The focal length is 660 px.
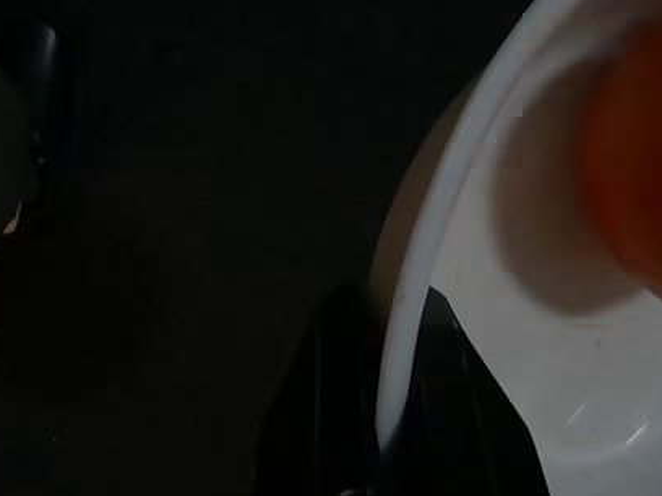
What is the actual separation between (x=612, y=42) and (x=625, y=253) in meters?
0.038

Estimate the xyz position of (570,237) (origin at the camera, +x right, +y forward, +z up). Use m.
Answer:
(0.049, 0.135, 0.002)

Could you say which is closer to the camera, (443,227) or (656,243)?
(443,227)

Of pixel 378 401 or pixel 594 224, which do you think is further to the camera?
pixel 594 224

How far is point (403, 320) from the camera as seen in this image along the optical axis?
2.91 inches

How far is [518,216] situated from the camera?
13.0 centimetres

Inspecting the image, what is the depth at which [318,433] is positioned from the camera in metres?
0.069

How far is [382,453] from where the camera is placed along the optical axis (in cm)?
7.2

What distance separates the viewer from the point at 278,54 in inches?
22.62

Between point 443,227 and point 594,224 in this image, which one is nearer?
point 443,227

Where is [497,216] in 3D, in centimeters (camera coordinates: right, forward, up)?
(3.2, 12.6, 0.6)

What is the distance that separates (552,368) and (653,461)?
0.037 m

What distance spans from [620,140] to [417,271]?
0.207 feet

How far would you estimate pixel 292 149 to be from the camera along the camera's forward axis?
591 mm

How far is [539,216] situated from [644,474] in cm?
6.8

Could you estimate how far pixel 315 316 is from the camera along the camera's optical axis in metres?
0.078

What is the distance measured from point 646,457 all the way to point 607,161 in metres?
0.075

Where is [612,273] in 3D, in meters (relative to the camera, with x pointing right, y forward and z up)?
(0.059, 0.139, -0.005)

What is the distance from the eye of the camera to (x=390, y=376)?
0.074 metres

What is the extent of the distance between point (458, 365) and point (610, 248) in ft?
0.218

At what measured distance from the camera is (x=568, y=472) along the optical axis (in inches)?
5.80
